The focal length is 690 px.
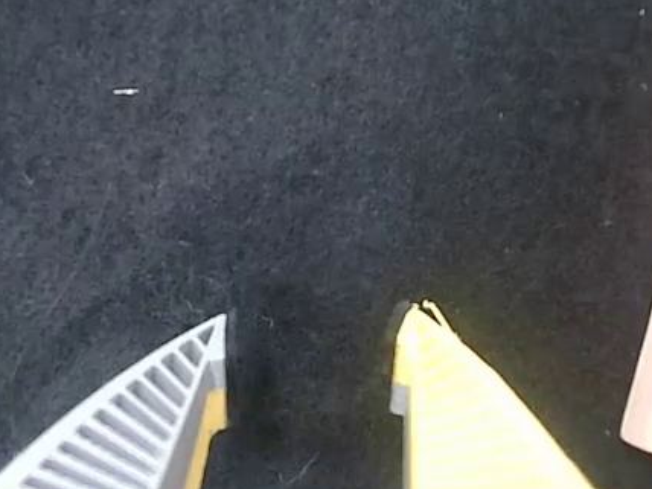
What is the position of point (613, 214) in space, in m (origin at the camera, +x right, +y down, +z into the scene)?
(0.059, -0.006, 0.150)

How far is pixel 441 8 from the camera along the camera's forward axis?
0.143 m

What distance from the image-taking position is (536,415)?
147mm

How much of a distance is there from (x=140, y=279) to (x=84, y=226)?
1.5 cm

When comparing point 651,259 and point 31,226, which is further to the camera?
point 651,259

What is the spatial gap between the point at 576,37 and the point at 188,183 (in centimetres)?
8.6

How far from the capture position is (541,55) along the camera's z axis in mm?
147

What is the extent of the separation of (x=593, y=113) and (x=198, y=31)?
83 mm

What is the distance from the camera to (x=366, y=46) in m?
0.141

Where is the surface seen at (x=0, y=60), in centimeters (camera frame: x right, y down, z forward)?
(-6.3, -3.6, 12.9)

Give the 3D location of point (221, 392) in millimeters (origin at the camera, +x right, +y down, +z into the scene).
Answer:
(-18, 25, 117)

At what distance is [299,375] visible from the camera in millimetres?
139

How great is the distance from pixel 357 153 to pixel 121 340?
0.060m

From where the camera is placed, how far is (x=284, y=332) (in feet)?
0.455

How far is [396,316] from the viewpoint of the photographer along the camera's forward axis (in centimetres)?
14.1

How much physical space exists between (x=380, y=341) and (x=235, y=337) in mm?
29

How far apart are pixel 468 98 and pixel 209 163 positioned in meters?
0.055

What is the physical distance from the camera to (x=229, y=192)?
0.137 m

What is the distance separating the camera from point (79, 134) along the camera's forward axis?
13.2 cm
